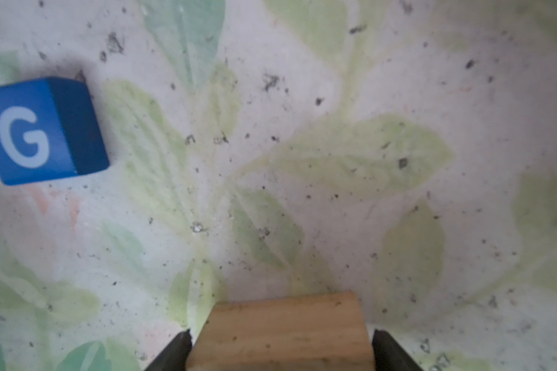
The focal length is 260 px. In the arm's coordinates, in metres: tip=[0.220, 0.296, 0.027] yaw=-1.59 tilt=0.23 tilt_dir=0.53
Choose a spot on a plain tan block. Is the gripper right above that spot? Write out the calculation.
Plain tan block: pixel (281, 349)
Where the gripper would land: (279, 346)
Error right in the image ~ 0.003 m
Error up in the image ~ 0.009 m
Image right, in the arm's axes = (cos(yaw), sin(yaw)) = (cos(-1.59), sin(-1.59)) = (-0.019, -1.000)
Image up, in the arm's axes = (-sin(yaw), cos(yaw)) = (1.000, -0.019)
Move = error right * image right + error up * image up = 0.003 * (-0.019, -1.000) + 0.009 * (1.000, -0.019) = (0.009, -0.003) m
New position = tip + move = (0.220, 0.296) + (0.009, -0.003) = (0.229, 0.293) m
Distance to move = sqrt(0.009**2 + (-0.003)**2) = 0.009 m
Lined up (within 0.02 m)? 0.009 < 0.02, so yes
